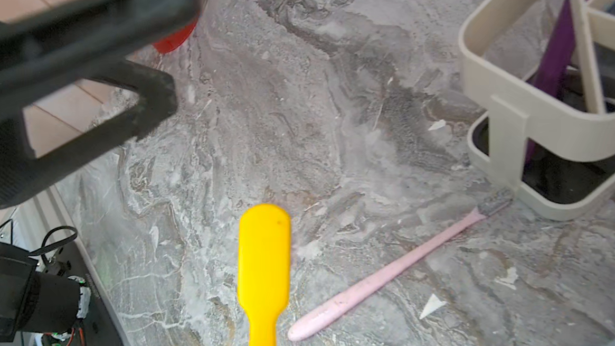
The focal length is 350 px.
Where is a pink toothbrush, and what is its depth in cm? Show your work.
Position in the image: (333, 309)
Edge pixels: (289, 338), (508, 192)
Size in pixels = sqrt((508 - 289)**2 + (338 - 192)**2) = 263 px
Real size ~ 18.8 cm
Depth = focal length * real size / size in pixels = 350 * 18.8 / 263 = 25.0 cm
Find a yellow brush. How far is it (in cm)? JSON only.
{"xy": [263, 259], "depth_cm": 9.3}
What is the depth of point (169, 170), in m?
0.452
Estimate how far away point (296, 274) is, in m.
0.312
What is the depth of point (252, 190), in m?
0.369
